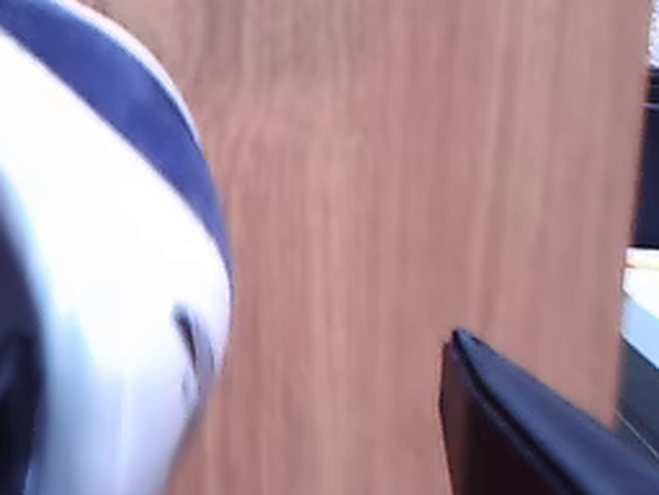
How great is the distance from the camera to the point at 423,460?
0.761ft

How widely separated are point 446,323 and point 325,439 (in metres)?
0.032

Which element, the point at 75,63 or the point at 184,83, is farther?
the point at 184,83

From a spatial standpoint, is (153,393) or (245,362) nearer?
(153,393)

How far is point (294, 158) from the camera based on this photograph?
0.214m

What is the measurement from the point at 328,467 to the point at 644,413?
47.4 centimetres

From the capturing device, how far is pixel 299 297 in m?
0.220

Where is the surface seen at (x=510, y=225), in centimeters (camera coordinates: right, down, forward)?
(3.4, -0.4, 22.3)

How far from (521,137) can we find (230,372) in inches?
2.73

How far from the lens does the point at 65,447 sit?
0.115m

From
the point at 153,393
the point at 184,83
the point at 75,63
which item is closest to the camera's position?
the point at 153,393

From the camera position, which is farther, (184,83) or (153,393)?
(184,83)

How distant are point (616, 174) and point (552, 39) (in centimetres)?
2.8

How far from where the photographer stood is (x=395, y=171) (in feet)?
0.712

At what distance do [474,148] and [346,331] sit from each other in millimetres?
42

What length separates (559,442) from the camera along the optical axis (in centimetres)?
10.7

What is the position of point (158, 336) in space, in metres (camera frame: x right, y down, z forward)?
(-0.018, 0.009, 0.121)

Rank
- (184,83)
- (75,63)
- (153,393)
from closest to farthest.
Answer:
(153,393) < (75,63) < (184,83)

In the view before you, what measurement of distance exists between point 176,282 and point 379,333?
10.1cm

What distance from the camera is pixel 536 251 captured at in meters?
0.225

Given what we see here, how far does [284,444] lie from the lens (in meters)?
0.227

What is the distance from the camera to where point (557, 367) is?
0.231 metres

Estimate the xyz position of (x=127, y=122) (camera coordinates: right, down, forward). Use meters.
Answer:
(-0.025, -0.015, 0.143)
